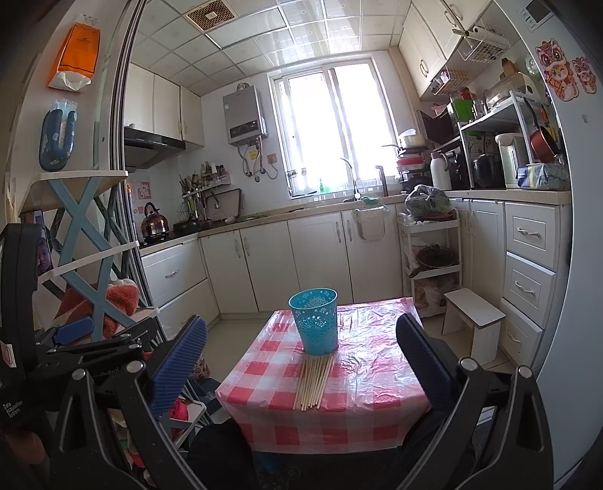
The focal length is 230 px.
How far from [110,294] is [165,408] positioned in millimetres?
420

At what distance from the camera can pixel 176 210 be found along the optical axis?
2157 mm

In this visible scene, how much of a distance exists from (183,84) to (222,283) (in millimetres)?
2007

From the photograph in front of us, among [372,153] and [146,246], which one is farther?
[372,153]

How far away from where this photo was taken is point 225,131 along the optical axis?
2.04 metres

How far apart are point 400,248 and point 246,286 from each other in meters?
1.18

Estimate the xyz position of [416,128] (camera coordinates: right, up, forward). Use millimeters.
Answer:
(1029, 1110, 1677)

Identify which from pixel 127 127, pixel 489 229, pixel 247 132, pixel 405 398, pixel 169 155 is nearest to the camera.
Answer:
pixel 405 398

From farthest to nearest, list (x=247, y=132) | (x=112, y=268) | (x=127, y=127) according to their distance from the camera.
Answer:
(x=247, y=132) → (x=127, y=127) → (x=112, y=268)

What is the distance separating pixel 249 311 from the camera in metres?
1.82

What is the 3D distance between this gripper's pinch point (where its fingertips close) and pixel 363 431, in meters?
0.44

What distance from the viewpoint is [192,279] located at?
1.60 meters

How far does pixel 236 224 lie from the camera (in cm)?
166.5

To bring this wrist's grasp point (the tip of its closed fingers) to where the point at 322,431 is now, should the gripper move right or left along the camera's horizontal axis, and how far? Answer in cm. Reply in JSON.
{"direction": "right", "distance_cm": 4.5}

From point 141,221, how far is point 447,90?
2767 millimetres

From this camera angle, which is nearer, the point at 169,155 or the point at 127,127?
the point at 127,127

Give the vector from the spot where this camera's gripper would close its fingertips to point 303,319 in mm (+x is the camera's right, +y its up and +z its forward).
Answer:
(5, -132, 442)

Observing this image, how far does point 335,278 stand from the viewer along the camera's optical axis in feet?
5.31

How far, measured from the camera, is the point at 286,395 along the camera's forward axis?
45.1 centimetres

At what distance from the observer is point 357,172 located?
198.3cm

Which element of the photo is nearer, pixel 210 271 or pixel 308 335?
pixel 308 335

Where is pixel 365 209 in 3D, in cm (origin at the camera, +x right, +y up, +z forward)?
(39.4, 27.1, 139.0)

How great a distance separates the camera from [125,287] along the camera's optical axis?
0.38 meters

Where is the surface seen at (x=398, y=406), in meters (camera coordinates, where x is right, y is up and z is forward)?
(0.190, -0.302, 0.353)

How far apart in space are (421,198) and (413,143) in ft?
2.39

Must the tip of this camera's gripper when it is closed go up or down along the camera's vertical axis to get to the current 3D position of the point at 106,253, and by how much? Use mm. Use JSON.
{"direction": "up", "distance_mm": 34}

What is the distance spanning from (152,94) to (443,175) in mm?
2367
